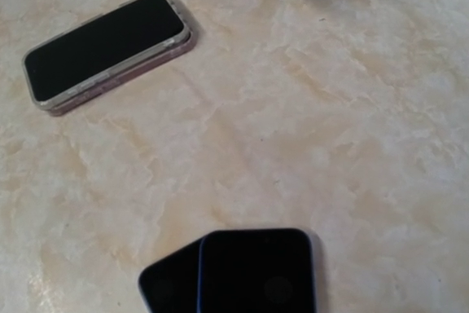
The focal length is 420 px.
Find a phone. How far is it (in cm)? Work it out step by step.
Pixel: (91, 59)
Opposite edges: (29, 90), (180, 14)
Apparent size = sqrt((180 - 29)**2 + (90 - 14)**2) = 169 px
Physical size ~ 15.1 cm
Depth = focal length * physical size / apparent size = 420 * 15.1 / 169 = 37.5 cm
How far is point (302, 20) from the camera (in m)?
0.368
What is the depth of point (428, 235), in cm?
26.0
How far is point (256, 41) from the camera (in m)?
0.362
